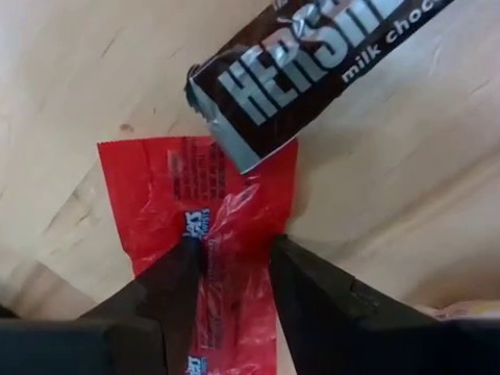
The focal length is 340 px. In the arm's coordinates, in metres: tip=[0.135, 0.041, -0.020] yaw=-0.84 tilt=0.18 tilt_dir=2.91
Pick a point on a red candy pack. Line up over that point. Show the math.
Red candy pack: at (181, 193)
Going straight down, the gripper lands at: (235, 249)
Error right in the image ≈ -0.015 m
Error up in the image ≈ 0.023 m
Image right, in the arm's axes = (cos(yaw), sin(yaw)) = (cos(-0.84), sin(-0.84)) = (0.667, -0.745)
Image up, in the arm's axes = (-sin(yaw), cos(yaw)) = (0.745, 0.667)
Move = error right × image right + error up × image up = -0.015 × (0.667, -0.745) + 0.023 × (0.745, 0.667) = (0.007, 0.027) m
Target = tip + move = (0.135, 0.041) + (0.007, 0.027) = (0.142, 0.068) m
Length of the move = √(0.007² + 0.027²) = 0.028 m
Lined up to begin with (within 0.02 m)? 0.028 ≥ 0.02, so no
